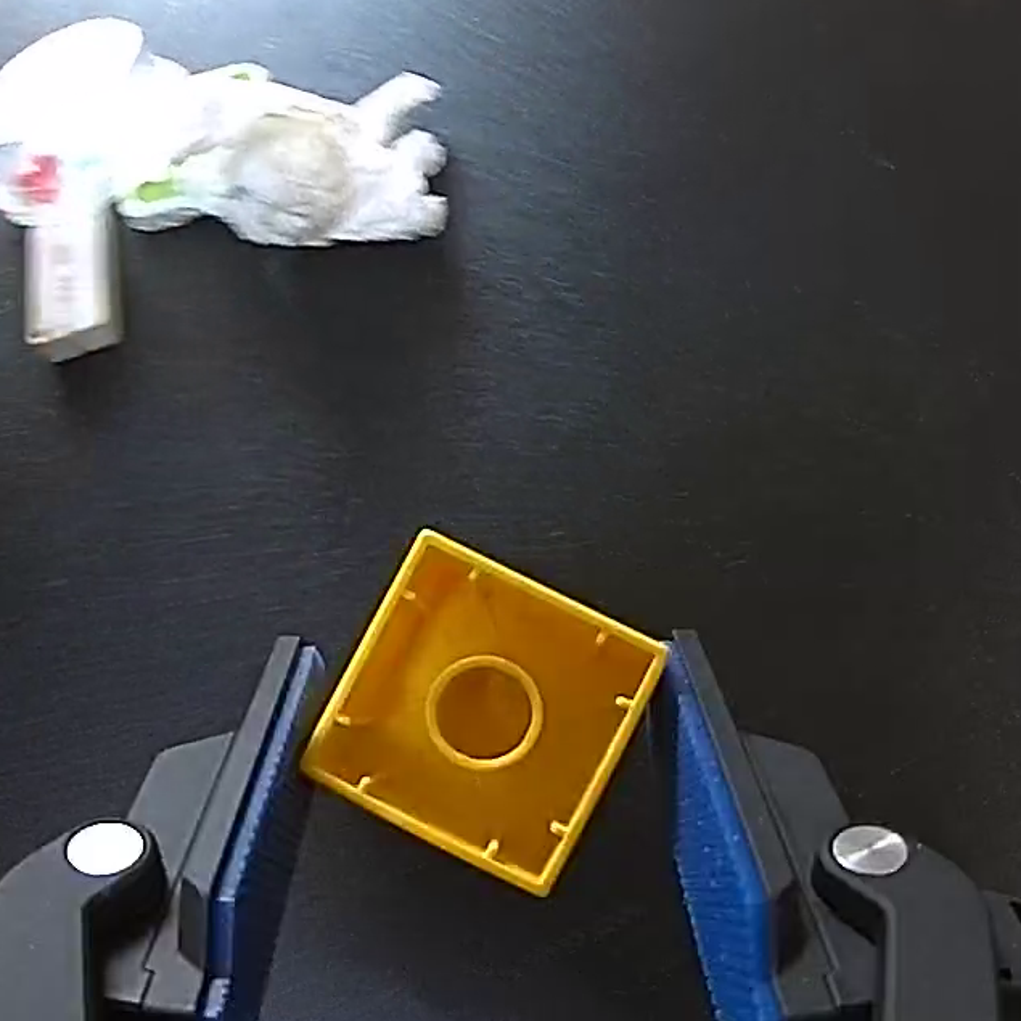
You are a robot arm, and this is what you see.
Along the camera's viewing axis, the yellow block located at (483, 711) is 10.8 centimetres out.
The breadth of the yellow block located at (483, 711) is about 3.2 centimetres.
